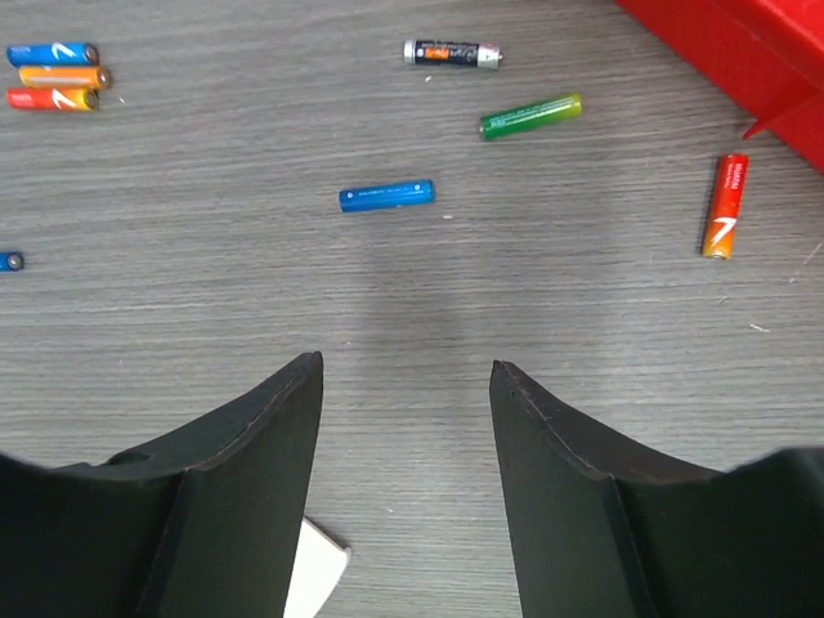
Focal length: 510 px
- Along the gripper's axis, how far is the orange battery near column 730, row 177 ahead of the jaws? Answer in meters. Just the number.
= 0.093
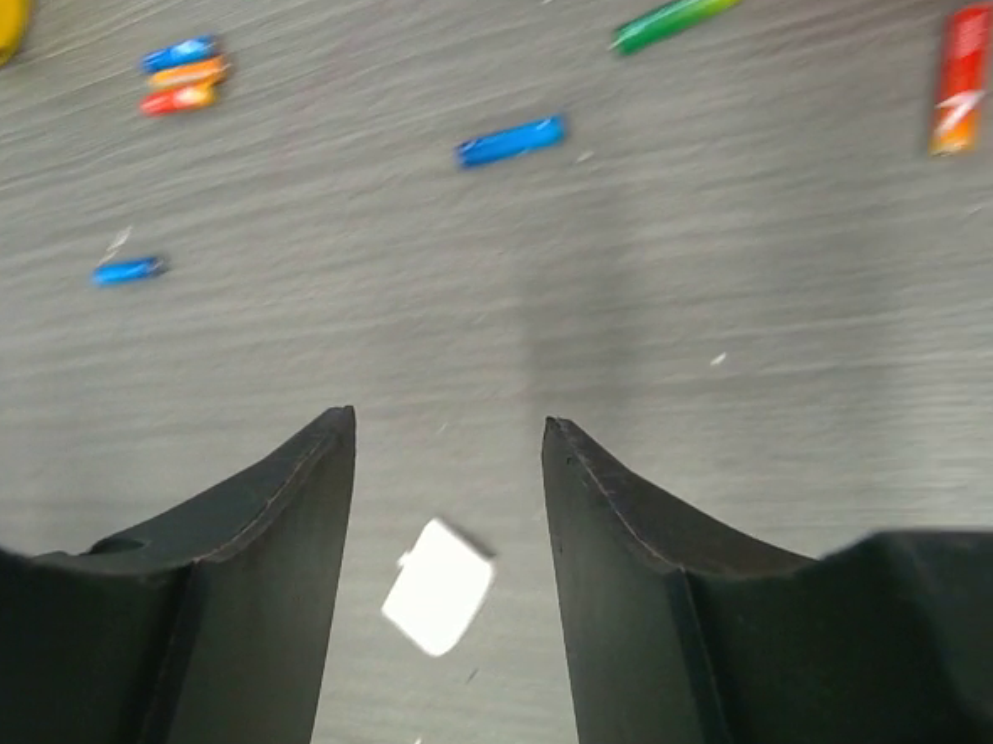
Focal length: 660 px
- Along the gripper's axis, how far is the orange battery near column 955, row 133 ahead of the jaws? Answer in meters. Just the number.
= 0.095
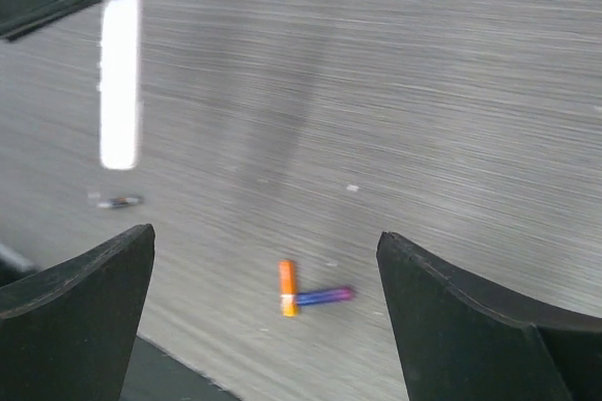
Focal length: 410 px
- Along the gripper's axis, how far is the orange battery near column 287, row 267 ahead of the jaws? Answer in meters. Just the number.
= 0.077
